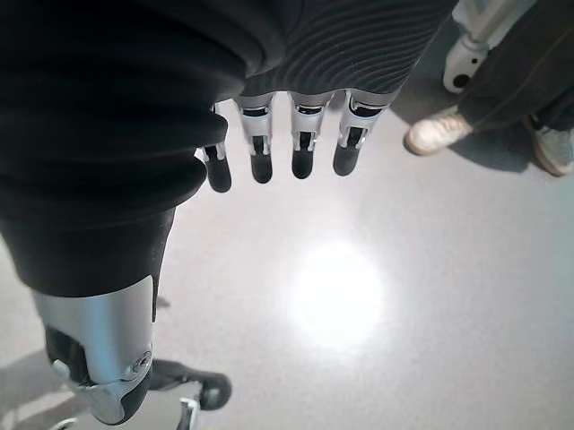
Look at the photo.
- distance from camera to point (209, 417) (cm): 49
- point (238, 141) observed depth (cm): 58
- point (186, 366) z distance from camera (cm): 50
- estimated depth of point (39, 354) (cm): 49
